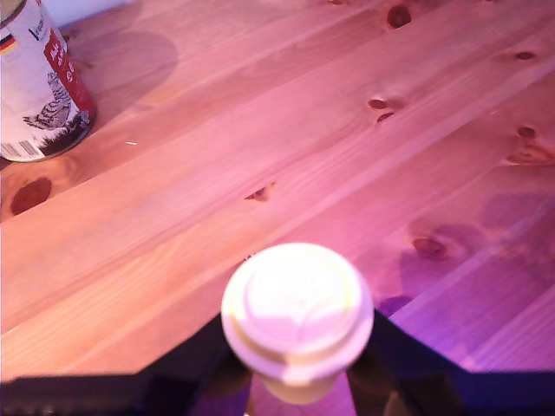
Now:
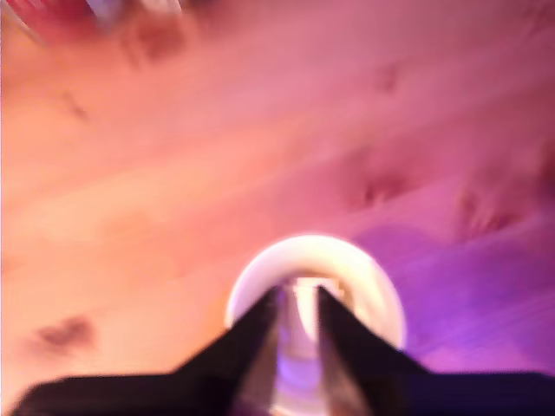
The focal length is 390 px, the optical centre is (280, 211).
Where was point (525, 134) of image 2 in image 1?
[392, 214]
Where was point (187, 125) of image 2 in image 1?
[54, 271]
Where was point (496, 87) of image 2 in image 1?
[357, 175]
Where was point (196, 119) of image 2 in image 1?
[64, 262]
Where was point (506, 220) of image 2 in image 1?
[393, 303]
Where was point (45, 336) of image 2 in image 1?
out of view
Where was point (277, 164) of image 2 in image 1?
[156, 294]
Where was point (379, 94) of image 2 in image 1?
[251, 200]
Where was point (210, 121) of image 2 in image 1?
[79, 262]
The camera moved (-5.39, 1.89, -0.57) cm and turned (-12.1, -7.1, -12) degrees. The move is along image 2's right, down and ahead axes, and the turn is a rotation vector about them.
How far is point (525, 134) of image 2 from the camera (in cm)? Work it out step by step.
In image 1: (392, 214)
Lens distortion: small
Without the rotation = (392, 214) rotated by (12.1, 7.1, 12) degrees = (454, 160)
Parallax in x = 454 - 525 = -71 px
Pixels from centre = 454 - 280 = 174 px
Depth = (focal length * move right - pixels from centre * move ahead) / parallax = (390 * (-5.39) - 174 * (-0.57)) / (-71) = (-2102.1 - (-99.18)) / (-71) = -2002.92 / (-71) = 28.2 cm
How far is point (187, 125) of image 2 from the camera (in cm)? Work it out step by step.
In image 1: (54, 271)
Lens distortion: small
Without the rotation = (54, 271) rotated by (12.1, 7.1, 12) degrees = (115, 147)
Parallax in x = 115 - 187 = -72 px
Pixels from centre = 115 - 280 = -165 px
Depth = (focal length * move right - pixels from centre * move ahead) / parallax = (390 * (-5.39) - (-165) * (-0.57)) / (-72) = (-2102.1 - 94.05) / (-72) = -2196.15 / (-72) = 30.5 cm
